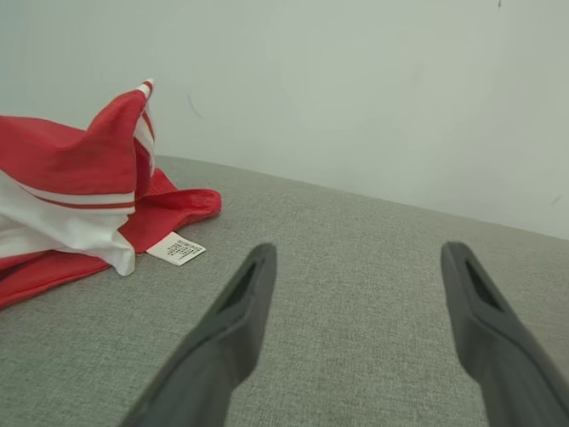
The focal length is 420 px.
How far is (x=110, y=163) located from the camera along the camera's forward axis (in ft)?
0.780

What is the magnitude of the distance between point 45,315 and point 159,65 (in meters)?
0.442

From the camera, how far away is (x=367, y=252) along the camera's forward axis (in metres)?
0.327

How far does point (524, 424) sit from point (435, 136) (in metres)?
0.552

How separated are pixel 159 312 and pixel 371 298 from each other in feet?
0.431

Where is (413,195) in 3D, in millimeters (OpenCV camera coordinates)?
(190, -28, 600)

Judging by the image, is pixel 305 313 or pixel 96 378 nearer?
pixel 96 378

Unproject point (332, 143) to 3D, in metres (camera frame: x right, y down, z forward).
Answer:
(0.067, -0.101, 0.595)

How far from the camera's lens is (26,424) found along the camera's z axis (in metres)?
0.196

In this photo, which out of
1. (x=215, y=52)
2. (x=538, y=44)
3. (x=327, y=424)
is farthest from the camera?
(x=215, y=52)

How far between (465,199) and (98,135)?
20.06 inches

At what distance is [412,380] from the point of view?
22.1cm

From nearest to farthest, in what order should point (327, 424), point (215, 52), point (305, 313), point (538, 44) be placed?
point (327, 424), point (305, 313), point (538, 44), point (215, 52)

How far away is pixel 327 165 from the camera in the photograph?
60.9 cm

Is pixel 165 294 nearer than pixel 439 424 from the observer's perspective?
No

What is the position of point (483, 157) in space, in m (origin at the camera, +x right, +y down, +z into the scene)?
(0.281, -0.080, 0.559)

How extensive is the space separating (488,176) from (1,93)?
0.725 meters

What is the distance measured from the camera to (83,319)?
0.247 meters

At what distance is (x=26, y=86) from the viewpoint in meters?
0.656

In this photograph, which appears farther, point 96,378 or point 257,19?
point 257,19

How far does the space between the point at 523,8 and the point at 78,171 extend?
0.527 metres

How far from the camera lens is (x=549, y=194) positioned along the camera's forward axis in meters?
0.558

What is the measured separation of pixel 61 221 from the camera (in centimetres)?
26.1
